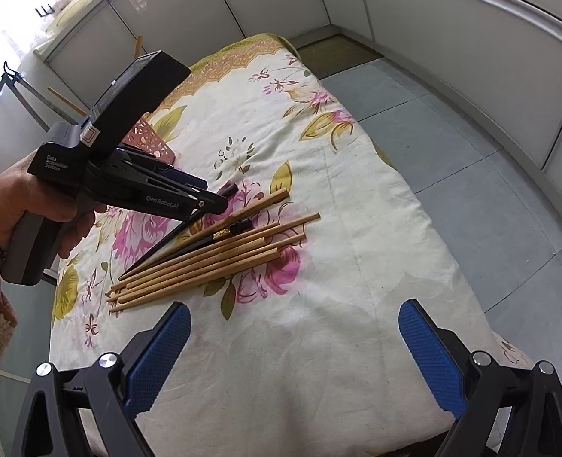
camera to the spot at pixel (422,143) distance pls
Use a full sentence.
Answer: The z-distance from the camera to the spot at pixel (422,143) is 58.6 cm.
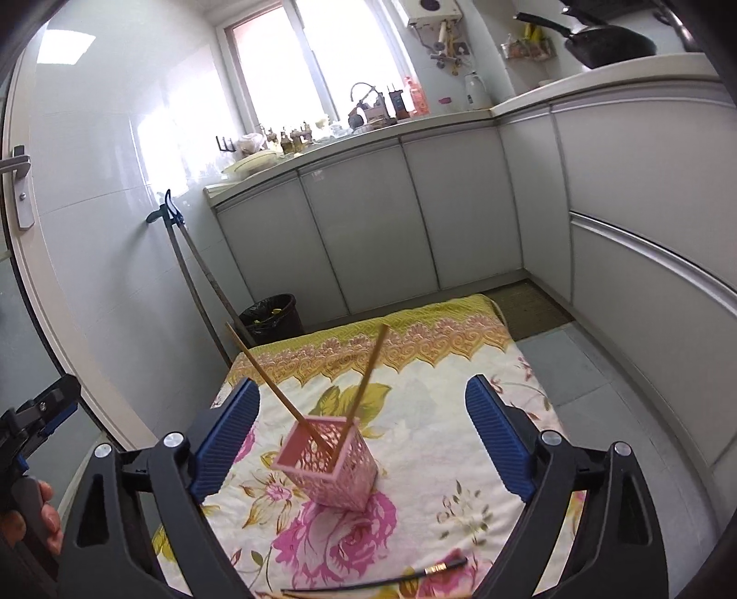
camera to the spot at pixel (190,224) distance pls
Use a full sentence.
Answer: The z-distance from the camera to the spot at pixel (190,224) is 87.8 cm.
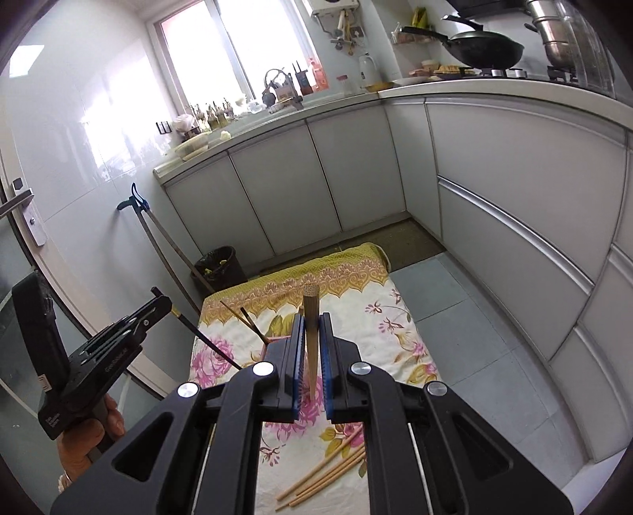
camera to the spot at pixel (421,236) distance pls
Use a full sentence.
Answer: The z-distance from the camera to the spot at pixel (421,236) is 123.9 cm.
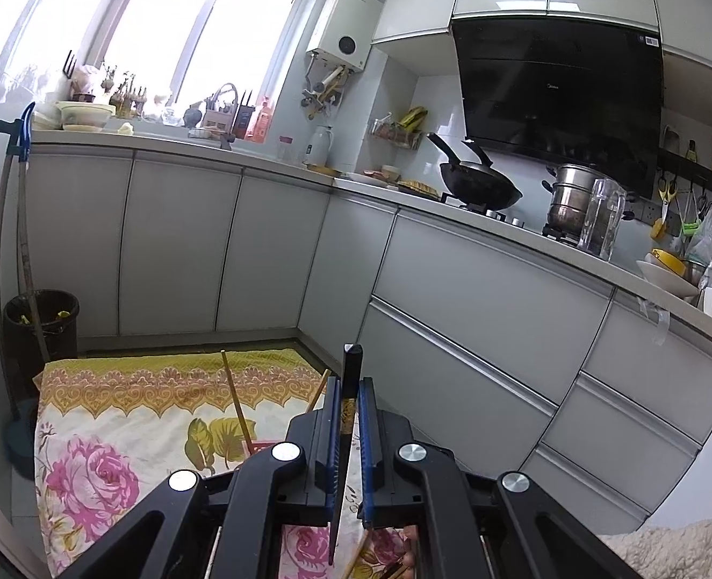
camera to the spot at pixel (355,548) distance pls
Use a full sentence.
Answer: The z-distance from the camera to the spot at pixel (355,548) is 34.4 cm.
